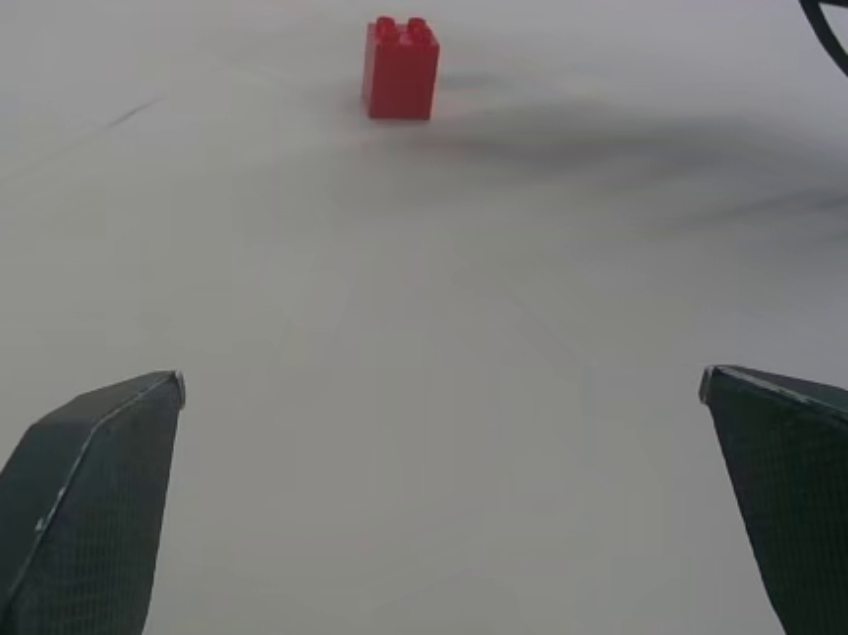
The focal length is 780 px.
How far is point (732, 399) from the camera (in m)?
0.094
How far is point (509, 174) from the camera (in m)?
0.333
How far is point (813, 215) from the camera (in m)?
0.328
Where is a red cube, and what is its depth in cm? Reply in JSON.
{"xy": [401, 68], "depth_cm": 35.9}
